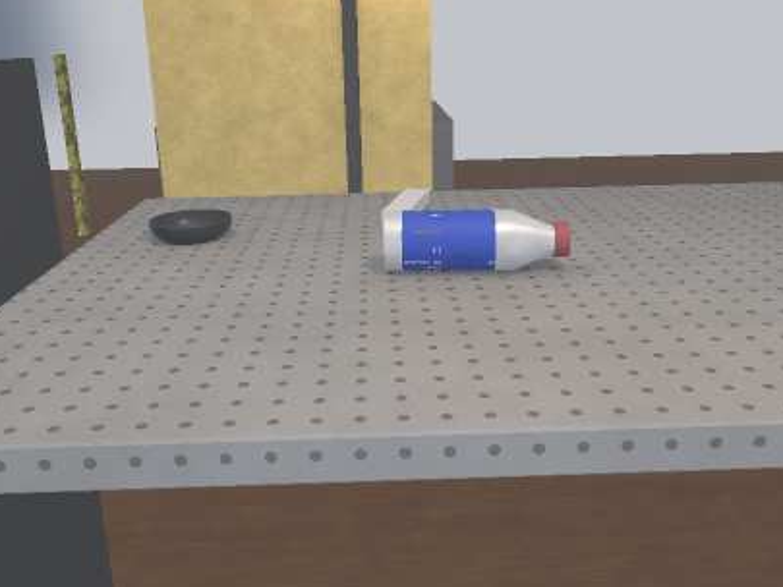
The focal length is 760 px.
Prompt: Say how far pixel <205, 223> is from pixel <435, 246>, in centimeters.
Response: 31.1

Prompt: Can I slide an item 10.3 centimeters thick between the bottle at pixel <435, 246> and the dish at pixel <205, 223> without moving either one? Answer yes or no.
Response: yes

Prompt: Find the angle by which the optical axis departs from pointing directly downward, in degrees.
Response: 71

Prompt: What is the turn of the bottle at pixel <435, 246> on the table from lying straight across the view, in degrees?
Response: 3

